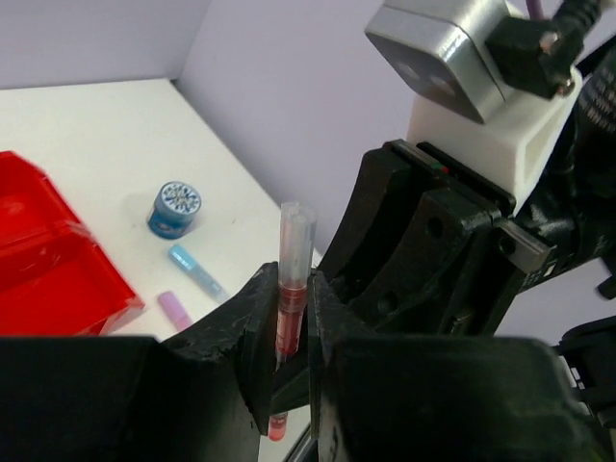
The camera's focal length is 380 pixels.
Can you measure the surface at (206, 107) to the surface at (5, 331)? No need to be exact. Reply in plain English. I get 60 cm.
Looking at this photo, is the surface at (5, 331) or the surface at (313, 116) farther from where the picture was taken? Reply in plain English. The surface at (313, 116) is more distant.
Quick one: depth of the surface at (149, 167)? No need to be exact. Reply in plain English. Roughly 65 cm from the viewpoint.
